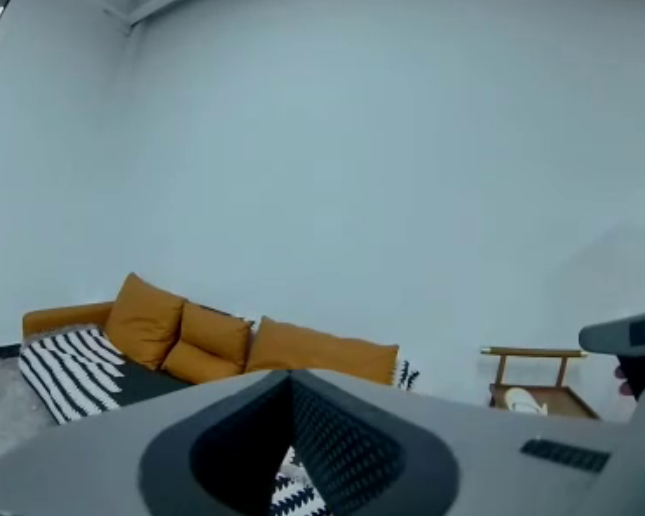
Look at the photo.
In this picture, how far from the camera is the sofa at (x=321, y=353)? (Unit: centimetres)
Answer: 87.0cm
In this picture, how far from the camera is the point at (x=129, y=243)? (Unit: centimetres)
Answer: 132.7cm
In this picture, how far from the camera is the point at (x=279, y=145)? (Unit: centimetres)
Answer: 107.8cm
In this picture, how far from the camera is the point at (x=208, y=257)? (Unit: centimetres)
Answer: 117.2cm
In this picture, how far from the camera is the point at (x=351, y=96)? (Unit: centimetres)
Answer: 99.4cm
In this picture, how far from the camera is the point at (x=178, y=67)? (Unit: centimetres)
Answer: 125.3cm
